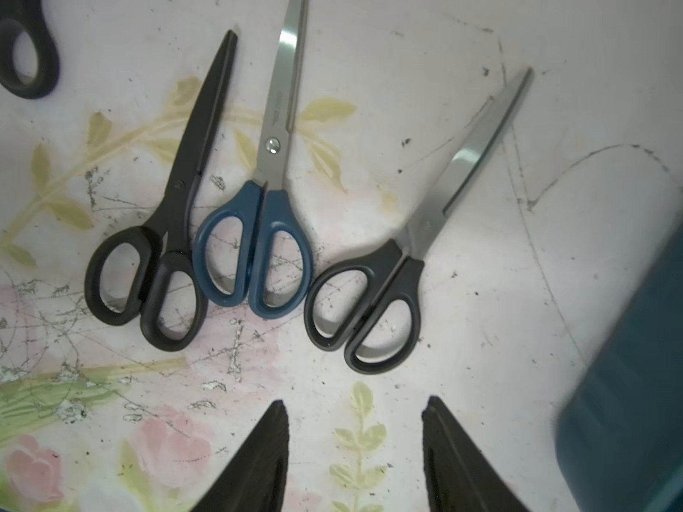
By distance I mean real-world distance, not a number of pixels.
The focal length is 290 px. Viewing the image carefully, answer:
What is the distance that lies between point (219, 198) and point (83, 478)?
0.251 metres

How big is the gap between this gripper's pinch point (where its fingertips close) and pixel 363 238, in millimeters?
90

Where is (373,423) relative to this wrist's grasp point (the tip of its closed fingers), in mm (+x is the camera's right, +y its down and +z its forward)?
(18, 57, 99)

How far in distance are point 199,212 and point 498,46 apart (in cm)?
17.7

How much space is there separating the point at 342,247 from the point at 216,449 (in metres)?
0.173

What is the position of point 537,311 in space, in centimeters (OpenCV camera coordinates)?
(11.3, 3.0, 16.1)

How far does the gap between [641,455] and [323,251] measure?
0.540 ft

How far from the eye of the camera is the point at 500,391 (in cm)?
17.7

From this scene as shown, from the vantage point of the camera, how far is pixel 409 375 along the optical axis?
0.183 m

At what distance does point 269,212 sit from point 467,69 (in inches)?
4.70

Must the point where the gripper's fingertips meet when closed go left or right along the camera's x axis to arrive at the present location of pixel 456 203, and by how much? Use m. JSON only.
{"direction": "right", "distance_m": 0.057}

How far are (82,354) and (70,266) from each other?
2.39 inches

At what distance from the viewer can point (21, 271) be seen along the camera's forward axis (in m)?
0.198

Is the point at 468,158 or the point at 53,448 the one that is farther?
the point at 53,448

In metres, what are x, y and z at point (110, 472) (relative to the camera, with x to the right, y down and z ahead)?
(-0.182, 0.159, 0.237)

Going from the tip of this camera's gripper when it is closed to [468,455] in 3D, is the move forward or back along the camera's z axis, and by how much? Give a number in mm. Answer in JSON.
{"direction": "back", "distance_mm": 26}

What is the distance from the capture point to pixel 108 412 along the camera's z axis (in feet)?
0.725

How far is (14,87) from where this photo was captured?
0.158m

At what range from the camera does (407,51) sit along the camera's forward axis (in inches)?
5.37

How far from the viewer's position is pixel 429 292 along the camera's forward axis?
0.547 feet

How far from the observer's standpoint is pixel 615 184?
0.456ft

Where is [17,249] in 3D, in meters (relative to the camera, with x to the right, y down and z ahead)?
(-0.209, -0.004, 0.194)

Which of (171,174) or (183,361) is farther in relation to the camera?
(183,361)

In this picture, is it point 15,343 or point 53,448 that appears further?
point 53,448

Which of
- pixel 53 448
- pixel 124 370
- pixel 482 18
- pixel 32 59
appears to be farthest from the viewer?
pixel 53 448

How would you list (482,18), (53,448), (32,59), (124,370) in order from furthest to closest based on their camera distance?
(53,448) > (124,370) > (32,59) > (482,18)

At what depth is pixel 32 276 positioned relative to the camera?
0.198m
